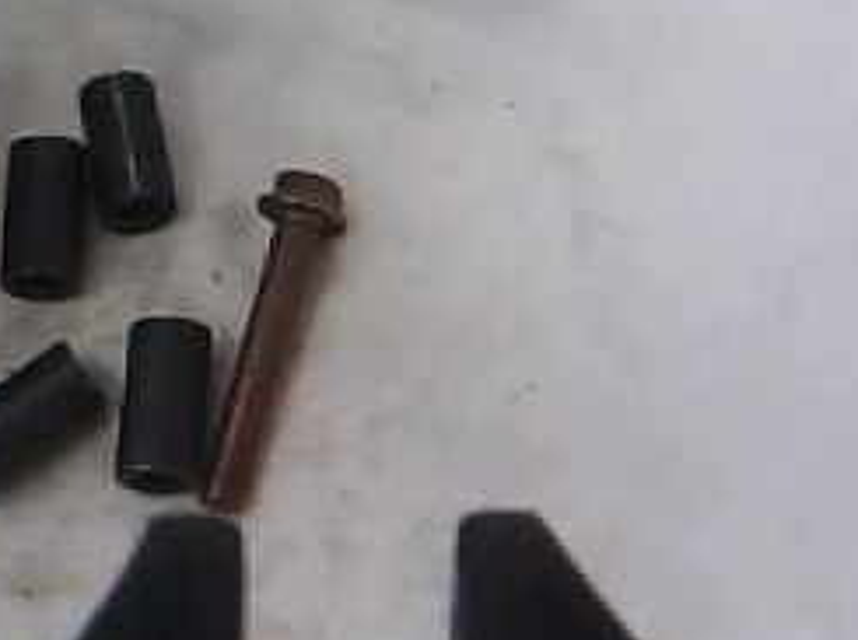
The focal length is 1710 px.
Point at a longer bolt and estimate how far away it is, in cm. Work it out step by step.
Pixel: (302, 204)
Edges: (246, 506), (310, 173)
Size in pixels = sqrt((310 - 246)**2 + (506 - 173)**2) = 339 px
Real size ~ 7.3 cm
Depth = focal length * real size / size in pixels = 1710 * 7.3 / 339 = 36.8 cm
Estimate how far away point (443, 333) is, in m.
0.368
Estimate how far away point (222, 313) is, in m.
0.377
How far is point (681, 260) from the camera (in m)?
0.368
